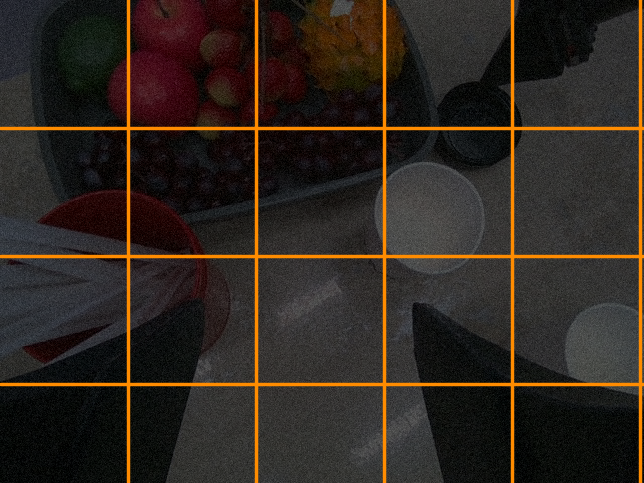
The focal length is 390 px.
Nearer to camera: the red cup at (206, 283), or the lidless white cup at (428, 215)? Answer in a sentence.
In this photo, of the red cup at (206, 283) and the lidless white cup at (428, 215), the one closer to the camera is the red cup.
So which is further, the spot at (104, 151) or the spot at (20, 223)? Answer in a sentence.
Of the spot at (104, 151) and the spot at (20, 223), the one sitting further away is the spot at (104, 151).
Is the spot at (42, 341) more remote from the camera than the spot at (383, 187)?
No
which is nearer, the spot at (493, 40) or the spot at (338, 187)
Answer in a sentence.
Depth-wise, of the spot at (493, 40) and the spot at (338, 187), the nearer is the spot at (338, 187).
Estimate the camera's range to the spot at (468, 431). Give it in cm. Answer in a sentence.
In this image, the depth of the spot at (468, 431) is roughly 9.0 cm.
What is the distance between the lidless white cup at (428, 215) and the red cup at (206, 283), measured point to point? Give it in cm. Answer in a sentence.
The lidless white cup at (428, 215) and the red cup at (206, 283) are 21.7 cm apart.
